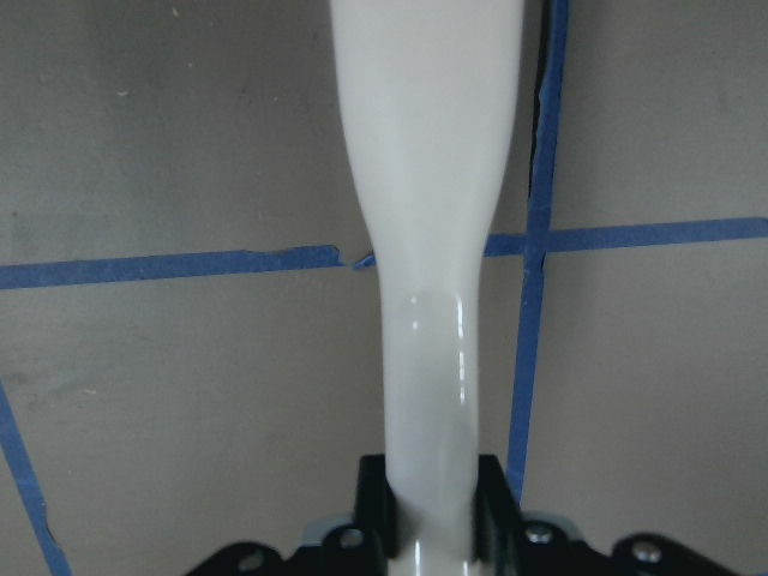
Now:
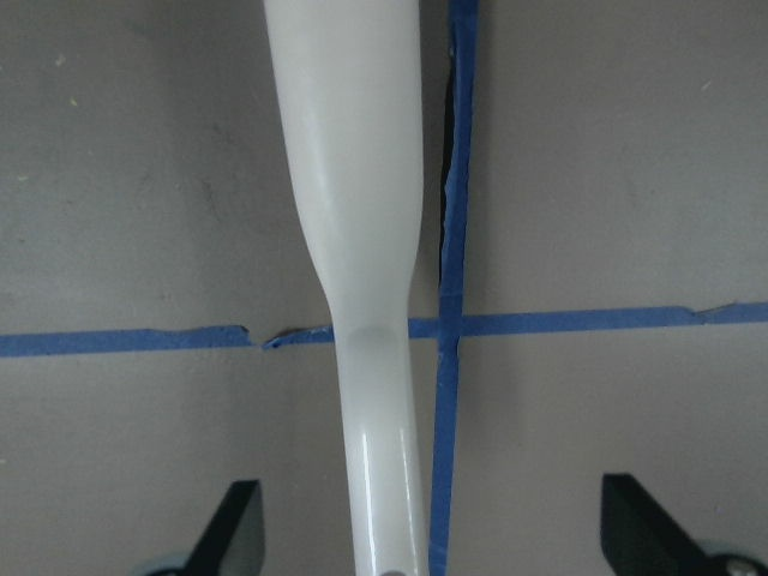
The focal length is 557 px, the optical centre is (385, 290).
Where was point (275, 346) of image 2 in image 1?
[366, 265]
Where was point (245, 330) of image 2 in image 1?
[336, 250]
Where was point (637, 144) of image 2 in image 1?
[728, 47]
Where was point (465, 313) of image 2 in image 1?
[552, 228]
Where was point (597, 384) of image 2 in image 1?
[676, 300]
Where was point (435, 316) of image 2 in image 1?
[522, 231]
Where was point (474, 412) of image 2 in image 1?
[556, 330]
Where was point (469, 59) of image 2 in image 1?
out of view
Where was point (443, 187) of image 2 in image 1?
[537, 94]
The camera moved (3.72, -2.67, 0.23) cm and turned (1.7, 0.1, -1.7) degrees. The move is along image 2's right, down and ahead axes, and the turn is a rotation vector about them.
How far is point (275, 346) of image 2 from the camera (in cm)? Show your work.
Match in image 1: (366, 265)
Lens distortion: small
Corrected for the turn = (366, 265) rotated by (-1.7, -0.1, 1.7) degrees = (366, 281)
Shift in x = 366 − 275 = 91 px
Pixels from centre = 366 − 385 = -19 px
Depth = (focal length × move right − pixels from centre × move ahead) / shift = (557 × 3.72 − (-19) × 0.23) / 91 = (2072.04 − (-4.37)) / 91 = 2076.41 / 91 = 22.8 cm
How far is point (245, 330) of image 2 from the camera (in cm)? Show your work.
Match in image 1: (336, 250)
Lens distortion: small
Corrected for the turn = (336, 250) rotated by (-1.7, -0.1, 1.7) degrees = (336, 265)
Shift in x = 336 − 245 = 91 px
Pixels from centre = 336 − 385 = -49 px
Depth = (focal length × move right − pixels from centre × move ahead) / shift = (557 × 3.72 − (-49) × 0.23) / 91 = (2072.04 − (-11.27)) / 91 = 2083.31 / 91 = 22.9 cm
